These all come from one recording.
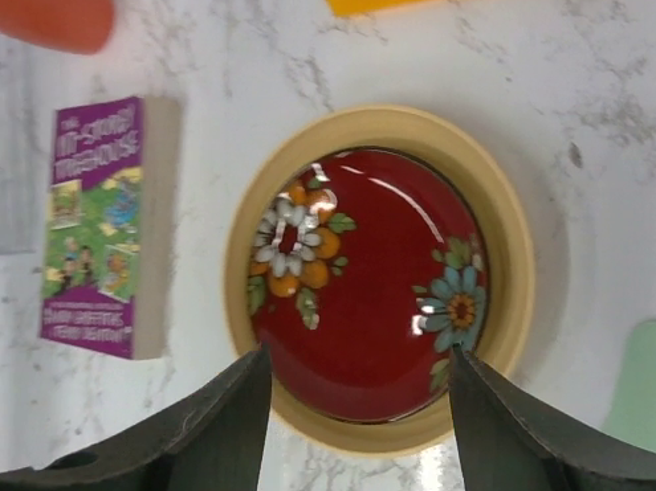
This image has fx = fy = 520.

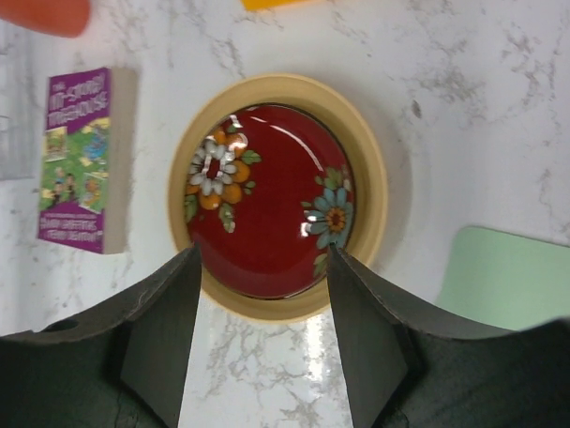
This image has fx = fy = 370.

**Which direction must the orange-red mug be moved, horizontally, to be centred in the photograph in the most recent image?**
right

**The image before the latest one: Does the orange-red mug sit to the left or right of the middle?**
left

